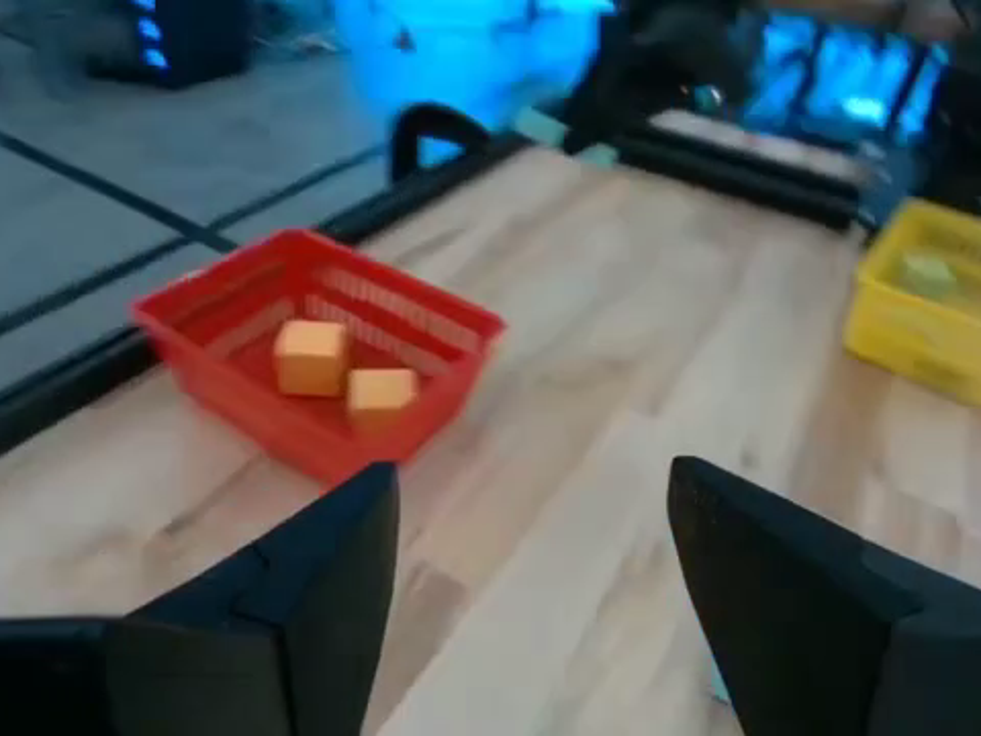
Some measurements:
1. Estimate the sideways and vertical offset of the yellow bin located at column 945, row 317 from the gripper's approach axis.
Right by 26.1 cm, down by 4.2 cm.
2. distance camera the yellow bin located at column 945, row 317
Around 37.8 cm.
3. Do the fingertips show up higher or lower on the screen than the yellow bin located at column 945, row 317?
Lower.
